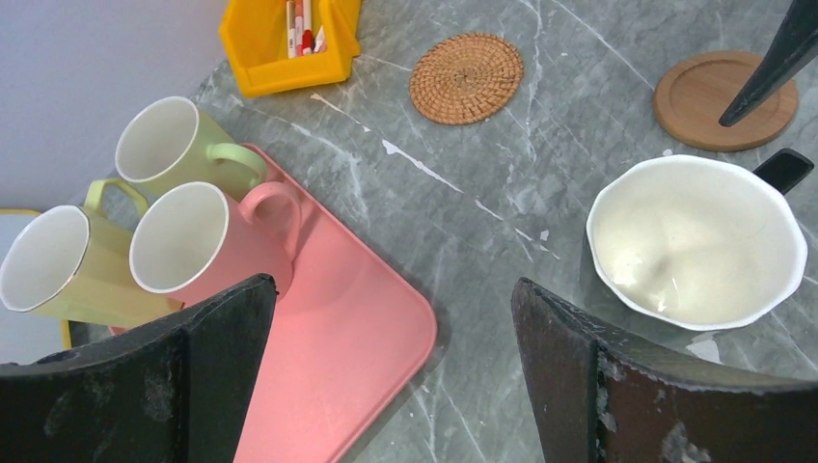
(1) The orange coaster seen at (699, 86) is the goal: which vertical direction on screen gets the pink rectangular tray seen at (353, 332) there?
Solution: up
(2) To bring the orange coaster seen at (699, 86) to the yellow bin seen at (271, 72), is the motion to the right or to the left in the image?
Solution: left
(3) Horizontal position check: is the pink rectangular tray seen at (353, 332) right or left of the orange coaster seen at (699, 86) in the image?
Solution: left
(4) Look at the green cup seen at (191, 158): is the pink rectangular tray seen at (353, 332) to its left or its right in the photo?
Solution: right
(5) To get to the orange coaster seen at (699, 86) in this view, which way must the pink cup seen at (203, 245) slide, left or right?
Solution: right
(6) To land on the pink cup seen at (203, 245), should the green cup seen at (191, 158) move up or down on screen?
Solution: down
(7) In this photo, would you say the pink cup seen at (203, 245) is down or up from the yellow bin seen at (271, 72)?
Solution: down
